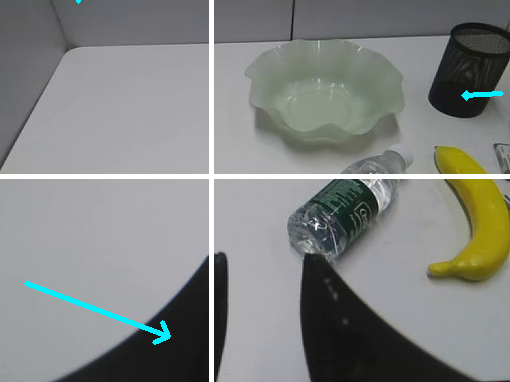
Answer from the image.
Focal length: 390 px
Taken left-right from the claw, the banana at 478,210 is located 22.4 cm right.
